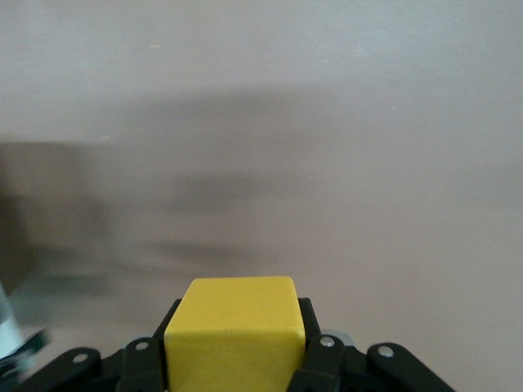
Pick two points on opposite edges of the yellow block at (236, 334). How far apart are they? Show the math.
Physical size ≈ 5.2 cm
Edge pixels: (164, 334), (304, 334)
Size in the image = 304 - 164 = 140 px
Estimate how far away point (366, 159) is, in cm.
42.5
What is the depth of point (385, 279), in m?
0.493
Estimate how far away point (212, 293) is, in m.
0.133
